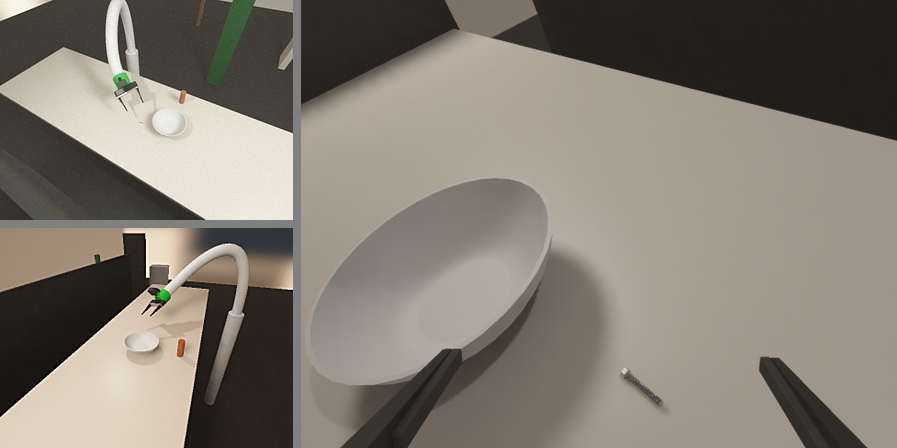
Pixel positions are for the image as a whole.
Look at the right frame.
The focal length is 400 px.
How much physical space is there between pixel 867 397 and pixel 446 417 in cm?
20.0

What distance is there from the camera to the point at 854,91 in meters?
0.503

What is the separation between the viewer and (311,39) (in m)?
0.835

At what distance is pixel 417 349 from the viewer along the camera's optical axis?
0.807ft

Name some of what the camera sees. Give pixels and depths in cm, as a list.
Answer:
- bowl (431,281): 29.0 cm
- bolt (640,386): 18.9 cm

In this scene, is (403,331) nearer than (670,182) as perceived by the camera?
Yes

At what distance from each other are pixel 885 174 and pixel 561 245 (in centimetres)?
21.0

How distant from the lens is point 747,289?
0.213 m

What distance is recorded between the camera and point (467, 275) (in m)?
0.283

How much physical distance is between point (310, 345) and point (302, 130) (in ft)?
2.176

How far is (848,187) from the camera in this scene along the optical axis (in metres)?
0.242

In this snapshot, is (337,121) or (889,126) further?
(337,121)

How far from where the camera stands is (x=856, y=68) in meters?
0.485

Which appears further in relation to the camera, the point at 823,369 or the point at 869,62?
the point at 869,62

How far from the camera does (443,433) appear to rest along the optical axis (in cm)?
20.5

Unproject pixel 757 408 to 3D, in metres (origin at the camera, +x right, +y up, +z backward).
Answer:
(0.068, -0.079, -0.170)

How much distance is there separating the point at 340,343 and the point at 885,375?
27.9cm

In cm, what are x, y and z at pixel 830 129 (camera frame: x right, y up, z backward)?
(16.7, 6.8, -28.6)
